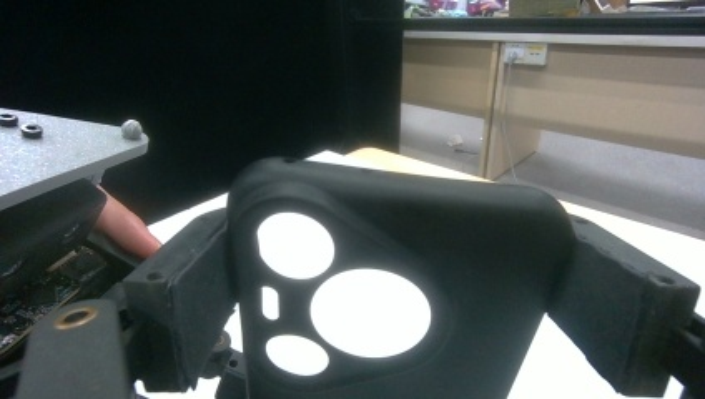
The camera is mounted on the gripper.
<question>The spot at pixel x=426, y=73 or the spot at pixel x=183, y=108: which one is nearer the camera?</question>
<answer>The spot at pixel x=183, y=108 is in front.</answer>
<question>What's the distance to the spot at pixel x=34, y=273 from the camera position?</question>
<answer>The camera is 0.4 feet from the spot at pixel x=34, y=273.</answer>
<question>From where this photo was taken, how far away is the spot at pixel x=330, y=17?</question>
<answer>Maybe 4.6 feet.</answer>
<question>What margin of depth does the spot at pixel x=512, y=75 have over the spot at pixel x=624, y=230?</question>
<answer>Depth difference is 3.7 feet.</answer>
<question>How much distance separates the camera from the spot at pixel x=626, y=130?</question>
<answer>Depth: 4.4 feet.</answer>
